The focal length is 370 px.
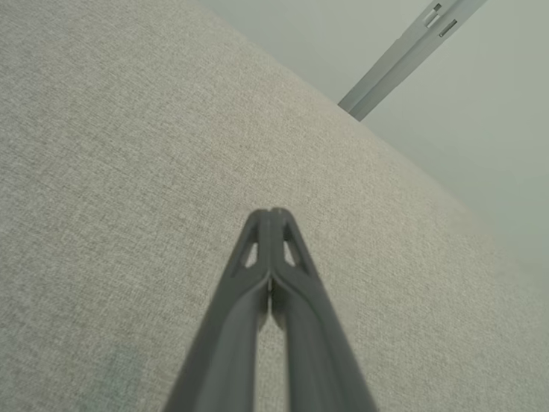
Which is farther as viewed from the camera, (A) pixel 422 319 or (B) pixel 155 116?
(A) pixel 422 319

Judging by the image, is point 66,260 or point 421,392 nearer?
point 66,260

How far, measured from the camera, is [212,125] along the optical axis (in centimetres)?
25.0

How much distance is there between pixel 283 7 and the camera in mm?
649

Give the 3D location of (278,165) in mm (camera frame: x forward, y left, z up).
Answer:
(268, -3, 29)

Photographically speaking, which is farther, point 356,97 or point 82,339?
point 356,97

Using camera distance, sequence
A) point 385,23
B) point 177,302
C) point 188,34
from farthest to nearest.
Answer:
point 385,23, point 188,34, point 177,302

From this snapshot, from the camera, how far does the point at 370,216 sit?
0.993 ft

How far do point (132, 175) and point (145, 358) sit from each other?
0.298 feet

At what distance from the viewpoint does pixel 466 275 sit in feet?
1.139

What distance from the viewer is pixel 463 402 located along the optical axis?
0.244 metres

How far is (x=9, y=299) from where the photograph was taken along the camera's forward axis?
130 mm

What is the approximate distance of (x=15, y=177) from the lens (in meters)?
0.152

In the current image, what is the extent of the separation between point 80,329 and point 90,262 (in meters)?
0.028

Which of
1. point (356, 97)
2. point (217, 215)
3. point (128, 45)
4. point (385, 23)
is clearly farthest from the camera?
point (356, 97)

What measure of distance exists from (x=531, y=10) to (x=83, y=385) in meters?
0.803

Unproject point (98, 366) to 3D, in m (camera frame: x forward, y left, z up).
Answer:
(0.136, 0.068, -0.062)

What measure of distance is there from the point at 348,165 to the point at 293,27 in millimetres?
446

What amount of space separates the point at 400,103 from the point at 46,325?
2.502ft

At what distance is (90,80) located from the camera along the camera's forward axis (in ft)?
0.681

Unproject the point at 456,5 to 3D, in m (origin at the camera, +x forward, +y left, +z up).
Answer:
(0.620, -0.309, 0.341)

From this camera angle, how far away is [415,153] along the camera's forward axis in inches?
33.10

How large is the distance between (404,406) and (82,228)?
0.199 m
